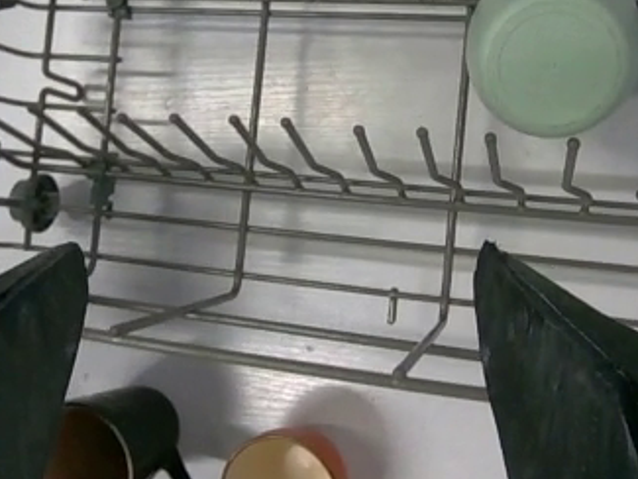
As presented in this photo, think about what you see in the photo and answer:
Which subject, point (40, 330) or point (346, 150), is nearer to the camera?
point (40, 330)

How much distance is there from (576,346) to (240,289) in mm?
370

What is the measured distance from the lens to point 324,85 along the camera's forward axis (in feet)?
1.42

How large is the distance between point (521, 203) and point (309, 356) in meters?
0.15

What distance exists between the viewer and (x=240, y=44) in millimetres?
448

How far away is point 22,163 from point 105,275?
85 mm

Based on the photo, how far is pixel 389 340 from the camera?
17.09 inches

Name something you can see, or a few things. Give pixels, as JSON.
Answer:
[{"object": "cup", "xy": [554, 40]}]

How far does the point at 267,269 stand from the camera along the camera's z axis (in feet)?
1.48

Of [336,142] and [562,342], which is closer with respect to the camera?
[562,342]

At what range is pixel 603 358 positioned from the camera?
9.2 cm

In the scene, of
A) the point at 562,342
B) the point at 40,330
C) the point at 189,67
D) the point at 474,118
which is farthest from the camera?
the point at 189,67

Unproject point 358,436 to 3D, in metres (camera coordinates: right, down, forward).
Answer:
(0.022, 0.109, 0.443)

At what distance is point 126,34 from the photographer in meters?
0.47

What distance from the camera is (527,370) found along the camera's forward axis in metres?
0.11

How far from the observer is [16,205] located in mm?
456

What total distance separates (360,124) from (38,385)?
12.68 inches

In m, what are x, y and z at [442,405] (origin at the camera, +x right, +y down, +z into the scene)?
(0.067, 0.089, 0.429)
